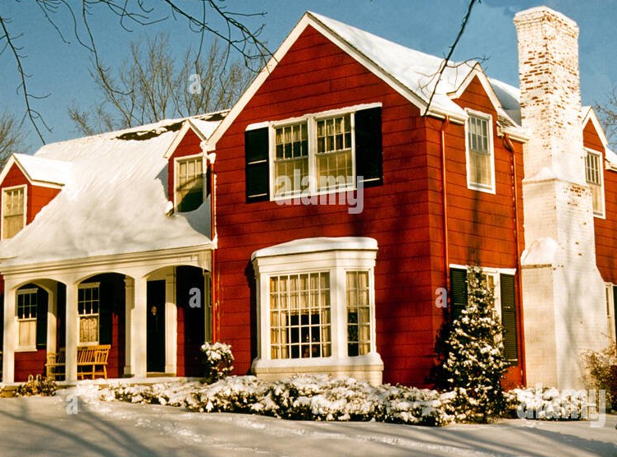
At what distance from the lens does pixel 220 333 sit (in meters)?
18.8

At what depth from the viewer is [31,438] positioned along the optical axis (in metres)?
12.2

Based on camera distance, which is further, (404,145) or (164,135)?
(164,135)

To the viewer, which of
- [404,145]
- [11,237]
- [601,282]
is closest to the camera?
[404,145]

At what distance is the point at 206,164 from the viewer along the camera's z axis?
21255 millimetres

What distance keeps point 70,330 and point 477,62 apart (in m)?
16.8

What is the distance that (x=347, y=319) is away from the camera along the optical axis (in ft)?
55.2

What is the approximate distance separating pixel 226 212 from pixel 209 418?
6.22 meters

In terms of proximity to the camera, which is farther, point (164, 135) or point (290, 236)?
point (164, 135)

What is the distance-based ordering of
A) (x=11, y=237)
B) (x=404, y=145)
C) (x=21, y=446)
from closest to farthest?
(x=21, y=446), (x=404, y=145), (x=11, y=237)

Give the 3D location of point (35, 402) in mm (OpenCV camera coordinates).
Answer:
(-5250, 3340, 16855)

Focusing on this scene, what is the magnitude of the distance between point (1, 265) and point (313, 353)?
9811 millimetres

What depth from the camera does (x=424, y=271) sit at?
641 inches

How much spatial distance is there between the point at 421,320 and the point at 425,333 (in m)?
0.26

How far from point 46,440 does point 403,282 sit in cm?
730

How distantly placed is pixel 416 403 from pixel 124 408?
546 cm

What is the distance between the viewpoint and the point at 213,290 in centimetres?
1904

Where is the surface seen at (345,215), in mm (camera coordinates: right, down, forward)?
(729, -254, 17384)

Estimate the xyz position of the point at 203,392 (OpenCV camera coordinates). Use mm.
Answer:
(-1911, 2969, 15846)

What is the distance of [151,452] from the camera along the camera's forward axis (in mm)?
11113

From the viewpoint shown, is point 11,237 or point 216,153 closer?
point 216,153

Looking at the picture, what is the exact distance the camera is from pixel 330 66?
707 inches

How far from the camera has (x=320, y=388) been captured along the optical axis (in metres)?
14.9
